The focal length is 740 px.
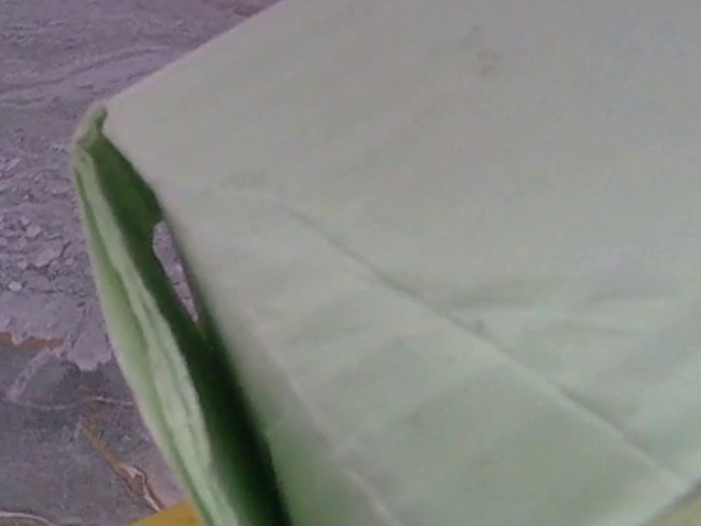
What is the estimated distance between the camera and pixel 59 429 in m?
0.140

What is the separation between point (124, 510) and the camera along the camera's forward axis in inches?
5.24

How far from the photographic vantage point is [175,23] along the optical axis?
18.3 centimetres

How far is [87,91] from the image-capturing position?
17.5 centimetres

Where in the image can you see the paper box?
(534, 170)

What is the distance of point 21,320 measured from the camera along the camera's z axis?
14.9 cm

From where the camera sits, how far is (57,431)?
139 millimetres

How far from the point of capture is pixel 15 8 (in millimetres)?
188

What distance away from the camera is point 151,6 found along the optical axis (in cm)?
18.6
